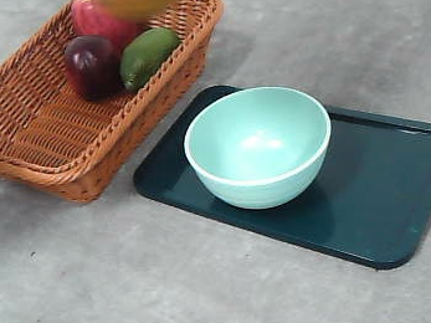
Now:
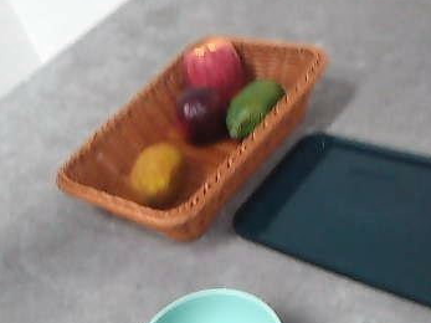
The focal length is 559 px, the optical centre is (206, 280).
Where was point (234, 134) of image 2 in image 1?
[129, 86]
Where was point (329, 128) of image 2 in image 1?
[230, 80]
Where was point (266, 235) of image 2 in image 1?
[169, 193]
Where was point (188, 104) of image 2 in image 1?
[78, 55]
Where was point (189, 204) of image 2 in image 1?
[81, 158]
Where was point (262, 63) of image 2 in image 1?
[156, 12]
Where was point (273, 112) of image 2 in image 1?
[169, 61]
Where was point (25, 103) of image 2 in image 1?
out of view
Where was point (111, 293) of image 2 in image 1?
[1, 262]
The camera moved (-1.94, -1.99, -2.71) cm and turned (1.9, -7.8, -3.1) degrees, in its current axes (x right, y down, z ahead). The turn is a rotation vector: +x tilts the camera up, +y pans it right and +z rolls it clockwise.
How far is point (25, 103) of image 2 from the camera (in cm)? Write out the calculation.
Same point in image 1: out of view, so can't triangulate
Depth ≈ 84.8 cm
